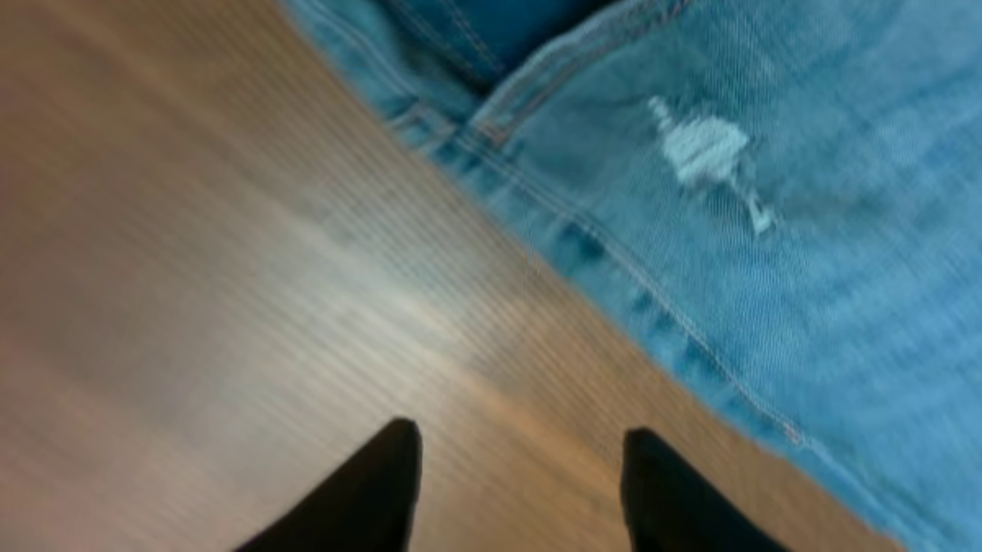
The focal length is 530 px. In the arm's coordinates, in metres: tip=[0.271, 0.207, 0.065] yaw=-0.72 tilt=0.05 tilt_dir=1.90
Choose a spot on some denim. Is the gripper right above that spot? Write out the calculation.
Denim: at (755, 144)
Where the gripper would land: (534, 270)
Gap right in the image ≈ 0.059 m
Gap up in the image ≈ 0.039 m
Image right, in the arm's axes = (cos(yaw), sin(yaw)) = (cos(-0.72), sin(-0.72)) = (0.752, -0.659)
Image up, in the arm's axes = (-sin(yaw), cos(yaw)) = (0.659, 0.752)
Move = gap right × image right + gap up × image up = 0.059 × (0.752, -0.659) + 0.039 × (0.659, 0.752) = (0.070, -0.010) m
Target = tip + move = (0.271, 0.207) + (0.070, -0.010) = (0.341, 0.197) m
Length of the move = √(0.070² + (-0.010)²) = 0.071 m
Lined up (within 0.02 m)? 0.071 ≥ 0.02, so no
